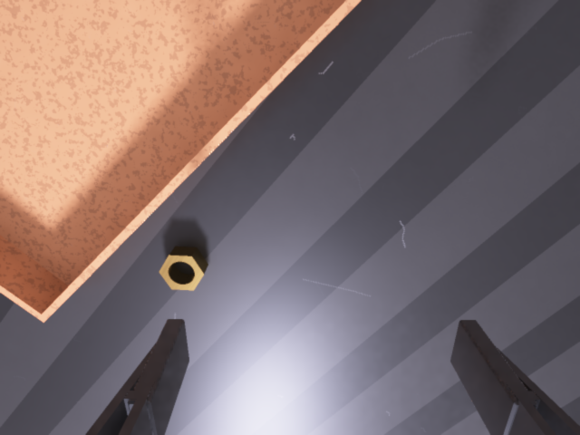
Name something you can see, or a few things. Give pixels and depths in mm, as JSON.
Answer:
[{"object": "nut", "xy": [179, 276], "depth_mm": 156}]

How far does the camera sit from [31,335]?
173mm

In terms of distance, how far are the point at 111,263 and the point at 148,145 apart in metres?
0.06

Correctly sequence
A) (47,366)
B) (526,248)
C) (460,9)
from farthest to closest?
(47,366) > (526,248) > (460,9)

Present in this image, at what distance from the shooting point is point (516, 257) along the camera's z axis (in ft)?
0.50

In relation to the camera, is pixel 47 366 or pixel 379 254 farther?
pixel 47 366

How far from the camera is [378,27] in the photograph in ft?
0.40

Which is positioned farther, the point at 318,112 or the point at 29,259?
the point at 29,259

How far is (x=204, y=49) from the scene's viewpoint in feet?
0.40

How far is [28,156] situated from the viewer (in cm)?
13.8

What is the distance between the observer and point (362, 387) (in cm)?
18.2

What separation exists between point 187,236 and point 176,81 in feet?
0.20

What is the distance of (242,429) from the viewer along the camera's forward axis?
0.638ft

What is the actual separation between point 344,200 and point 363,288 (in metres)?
0.04

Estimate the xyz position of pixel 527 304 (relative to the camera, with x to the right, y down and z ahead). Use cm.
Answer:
(10.6, 3.8, 16.2)

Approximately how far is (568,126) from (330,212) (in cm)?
9.2

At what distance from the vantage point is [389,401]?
185 millimetres

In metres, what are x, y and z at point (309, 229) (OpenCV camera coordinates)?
(0.008, 0.005, 0.150)
